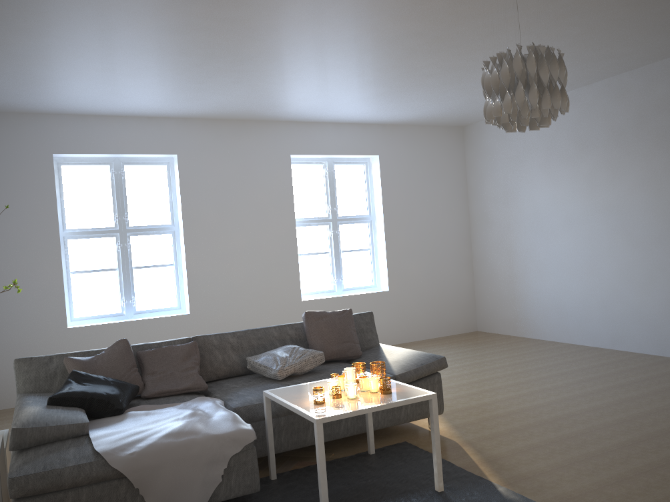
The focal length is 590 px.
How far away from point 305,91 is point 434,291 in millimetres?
3368

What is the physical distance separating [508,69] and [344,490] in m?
2.20

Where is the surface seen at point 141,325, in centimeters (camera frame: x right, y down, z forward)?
(-200, 77, 610)

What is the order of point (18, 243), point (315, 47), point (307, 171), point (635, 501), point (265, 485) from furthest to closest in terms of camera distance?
point (307, 171), point (18, 243), point (315, 47), point (265, 485), point (635, 501)

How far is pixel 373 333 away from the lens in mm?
4686

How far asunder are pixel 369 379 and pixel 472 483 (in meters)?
0.75

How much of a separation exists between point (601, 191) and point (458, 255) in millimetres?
2213

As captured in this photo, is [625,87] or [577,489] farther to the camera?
[625,87]

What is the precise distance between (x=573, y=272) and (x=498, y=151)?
1.86m

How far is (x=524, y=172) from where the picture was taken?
7.13 m

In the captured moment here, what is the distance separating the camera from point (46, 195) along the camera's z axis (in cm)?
575

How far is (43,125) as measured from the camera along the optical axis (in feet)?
18.9

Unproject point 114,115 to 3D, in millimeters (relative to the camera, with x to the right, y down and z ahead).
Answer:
(-2239, -1375, 6026)

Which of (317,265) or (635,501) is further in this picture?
(317,265)

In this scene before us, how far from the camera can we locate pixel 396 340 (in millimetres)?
7488

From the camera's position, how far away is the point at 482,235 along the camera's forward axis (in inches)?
310

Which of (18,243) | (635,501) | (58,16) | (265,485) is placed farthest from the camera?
(18,243)

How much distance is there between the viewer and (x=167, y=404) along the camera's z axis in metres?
3.40

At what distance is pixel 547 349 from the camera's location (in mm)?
6471

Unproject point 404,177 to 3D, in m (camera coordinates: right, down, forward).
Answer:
(0.89, -0.94, 7.62)

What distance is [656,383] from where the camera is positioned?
4.72m

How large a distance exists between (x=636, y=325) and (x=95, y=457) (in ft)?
17.2

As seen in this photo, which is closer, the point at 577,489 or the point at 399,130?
the point at 577,489
